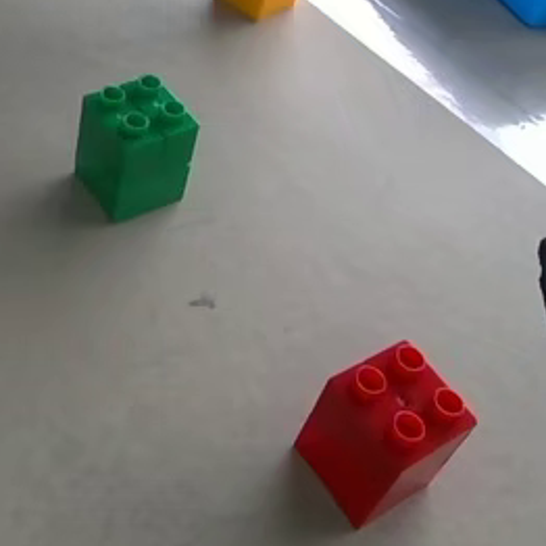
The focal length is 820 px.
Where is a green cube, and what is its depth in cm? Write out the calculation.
Pixel: (138, 132)
Edges: (114, 86), (157, 208)
Size in the image = sqrt((157 - 114)^2 + (208 - 86)^2) = 129 px
Physical size ≈ 4.6 cm
Distance from the camera = focal length * physical size / size in the image = 820 * 4.6 / 129 = 29.2 cm
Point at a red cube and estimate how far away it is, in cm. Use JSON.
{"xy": [388, 422], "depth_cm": 21.0}
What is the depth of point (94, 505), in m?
0.22
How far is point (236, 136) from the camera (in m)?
0.33
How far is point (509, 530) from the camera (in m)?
0.23
